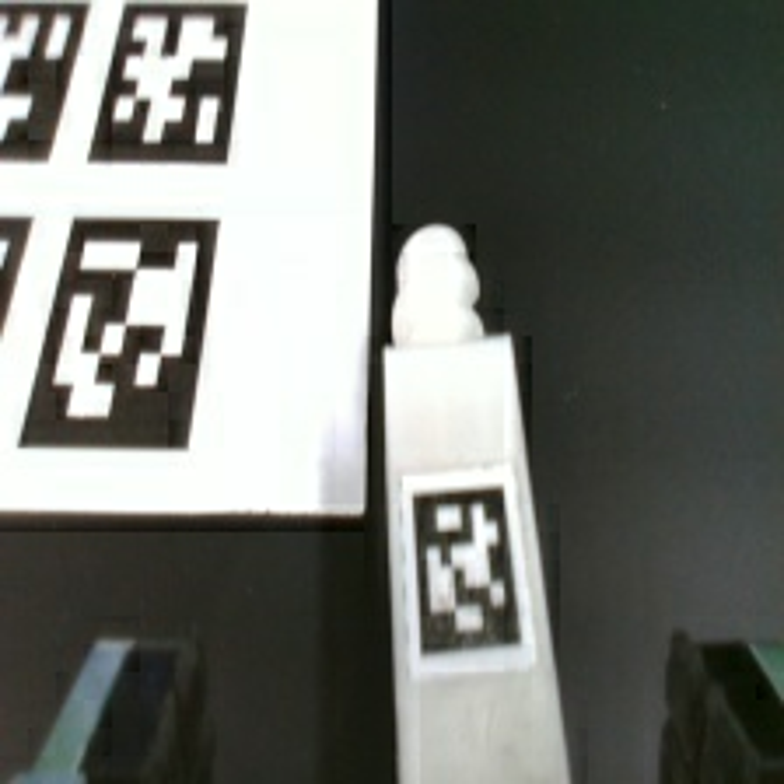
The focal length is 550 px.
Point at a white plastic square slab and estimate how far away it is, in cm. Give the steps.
Location: (187, 330)
Edge pixels: (15, 257), (369, 257)
Apparent size = 369 - 15 = 354 px
Physical size ≈ 11.0 cm
Distance = focal length × physical size / apparent size = 550 × 11.0 / 354 = 17.1 cm
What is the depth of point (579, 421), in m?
0.156
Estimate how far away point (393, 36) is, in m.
0.206
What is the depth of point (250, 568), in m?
0.142
